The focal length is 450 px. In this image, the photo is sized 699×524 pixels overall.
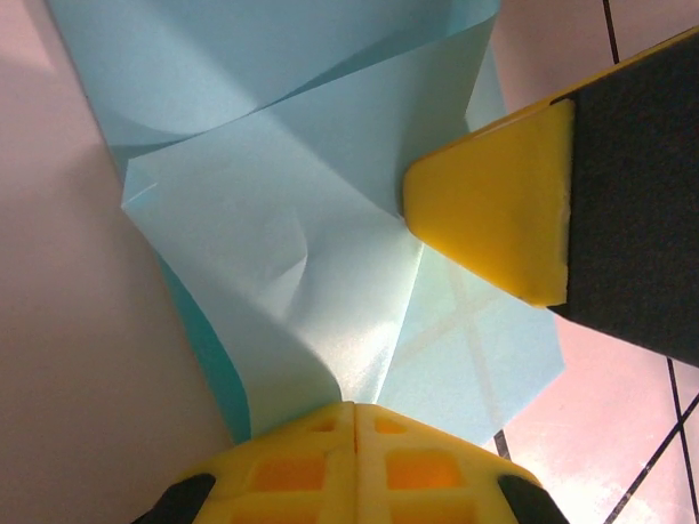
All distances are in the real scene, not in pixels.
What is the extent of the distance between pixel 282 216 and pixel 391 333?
0.037 meters

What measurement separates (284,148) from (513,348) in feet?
0.277

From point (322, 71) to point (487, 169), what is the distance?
39mm

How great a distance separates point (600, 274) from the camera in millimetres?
71

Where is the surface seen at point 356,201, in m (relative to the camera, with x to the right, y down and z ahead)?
(0.002, -0.013, 0.096)

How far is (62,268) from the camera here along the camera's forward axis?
67 millimetres

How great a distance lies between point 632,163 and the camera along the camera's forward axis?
65 millimetres

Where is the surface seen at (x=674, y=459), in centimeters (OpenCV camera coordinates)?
(13.4, 8.1, 18.6)

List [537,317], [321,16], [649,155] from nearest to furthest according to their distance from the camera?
[649,155], [321,16], [537,317]

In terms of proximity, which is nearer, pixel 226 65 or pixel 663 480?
pixel 226 65

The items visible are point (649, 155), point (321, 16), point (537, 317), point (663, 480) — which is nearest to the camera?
point (649, 155)

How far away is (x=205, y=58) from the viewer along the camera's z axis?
3.09 inches

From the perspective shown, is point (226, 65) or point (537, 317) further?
point (537, 317)

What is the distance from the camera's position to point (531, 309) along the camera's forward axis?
13.1 cm

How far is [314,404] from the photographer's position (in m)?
0.091

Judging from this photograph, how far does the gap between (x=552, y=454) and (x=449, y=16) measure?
5.07 inches

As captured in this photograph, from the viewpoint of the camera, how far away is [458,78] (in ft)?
0.368

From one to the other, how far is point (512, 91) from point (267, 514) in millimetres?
118

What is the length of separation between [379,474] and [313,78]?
0.240 ft

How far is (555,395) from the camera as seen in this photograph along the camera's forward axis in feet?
0.455

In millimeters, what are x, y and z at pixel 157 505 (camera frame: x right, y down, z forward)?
(-25, 32, 58)

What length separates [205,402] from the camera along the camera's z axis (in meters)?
0.080

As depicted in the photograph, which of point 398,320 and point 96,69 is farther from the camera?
point 398,320
